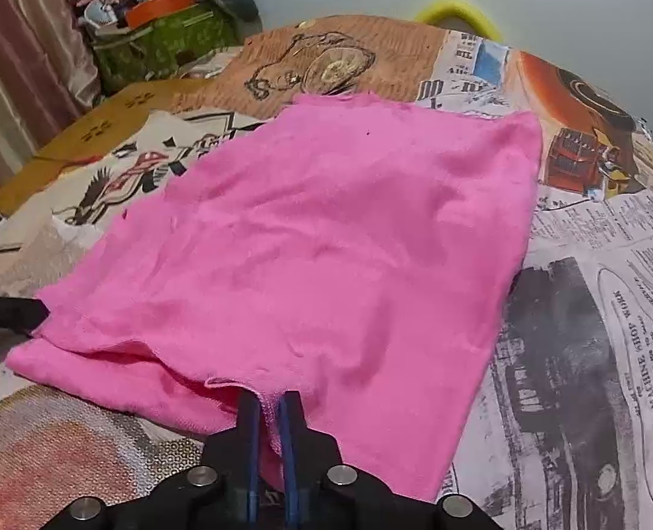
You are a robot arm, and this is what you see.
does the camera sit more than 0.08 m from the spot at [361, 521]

nope

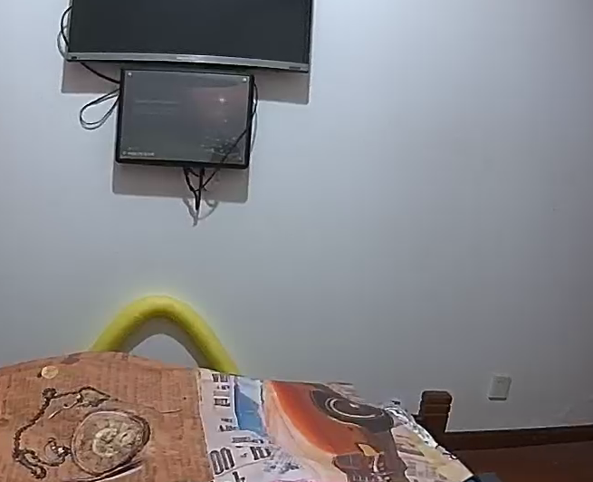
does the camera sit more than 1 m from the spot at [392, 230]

yep

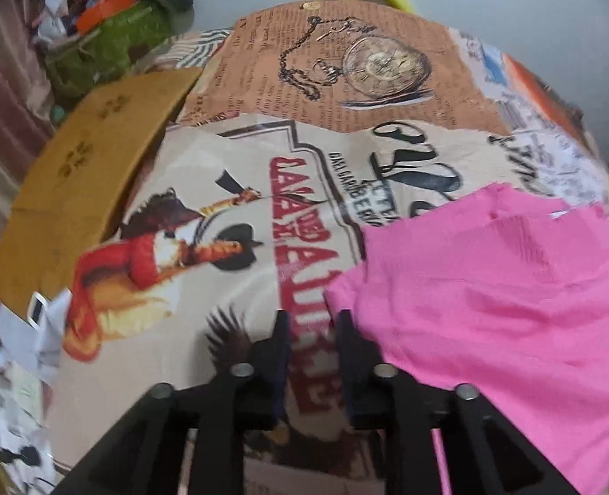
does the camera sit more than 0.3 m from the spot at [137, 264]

nope

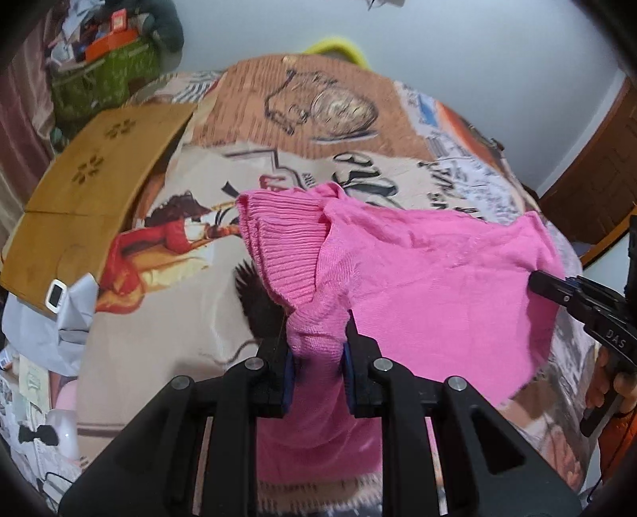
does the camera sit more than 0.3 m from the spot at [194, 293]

nope

